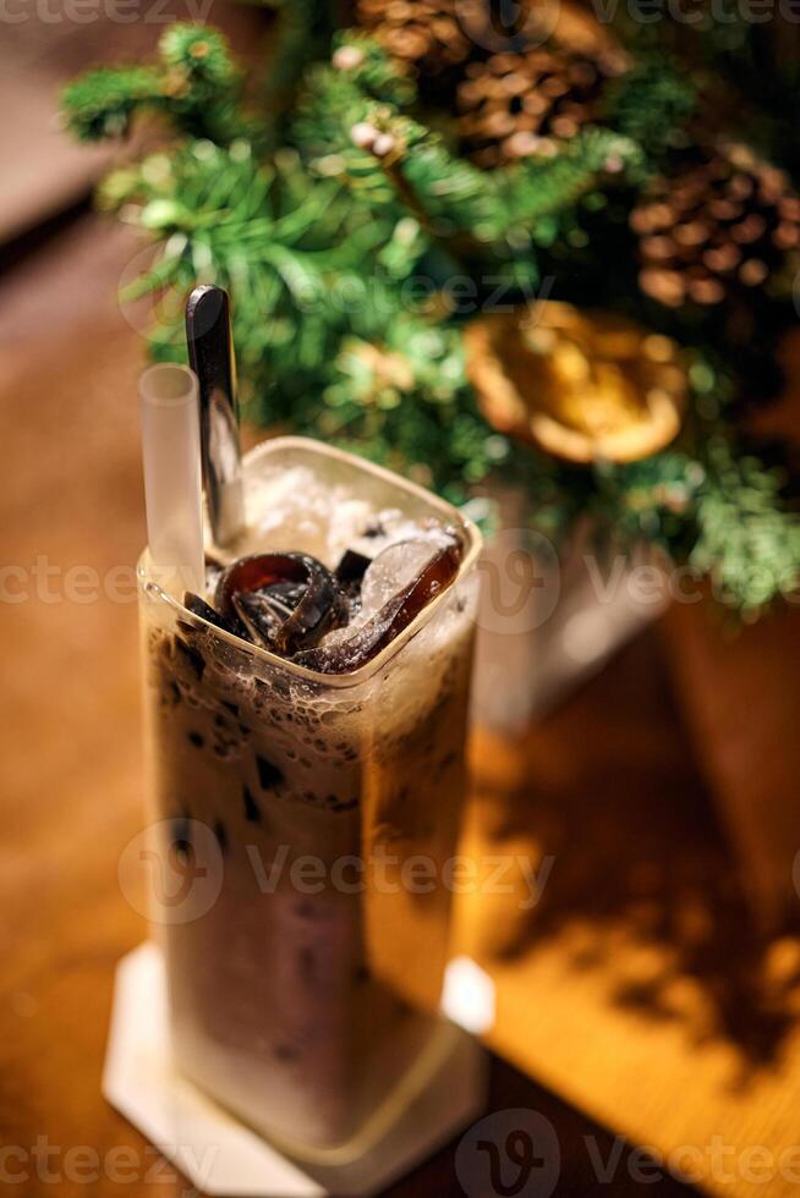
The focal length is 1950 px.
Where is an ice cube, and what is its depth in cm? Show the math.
Position in the image: (393, 572)
Opposite edges: (361, 605), (428, 540)
Size in the image = sqrt((428 - 361)^2 + (605 - 540)^2) = 93 px
True size: about 2.0 cm
Depth = focal length * true size / size in the image = 1950 * 2.0 / 93 = 41.9 cm
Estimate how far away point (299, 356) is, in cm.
55.5
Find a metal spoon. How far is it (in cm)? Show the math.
Position in the image: (218, 410)
Opposite edges: (206, 285), (228, 544)
Size in the image = sqrt((228 - 206)^2 + (544 - 285)^2) = 260 px
True size: about 5.5 cm
Depth = focal length * true size / size in the image = 1950 * 5.5 / 260 = 41.2 cm
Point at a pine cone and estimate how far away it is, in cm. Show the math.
Position in the image: (530, 100)
Opposite edges: (461, 132), (623, 60)
Size in the image = sqrt((623 - 461)^2 + (132 - 60)^2) = 177 px
True size: about 4.8 cm
Depth = focal length * true size / size in the image = 1950 * 4.8 / 177 = 52.9 cm
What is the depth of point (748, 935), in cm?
55.8
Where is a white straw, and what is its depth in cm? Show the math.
Position in the image: (171, 478)
Opposite edges: (166, 366), (179, 600)
Size in the image = sqrt((179 - 166)^2 + (600 - 366)^2) = 234 px
True size: about 4.7 cm
Depth = focal length * true size / size in the image = 1950 * 4.7 / 234 = 39.2 cm
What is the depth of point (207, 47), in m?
0.508
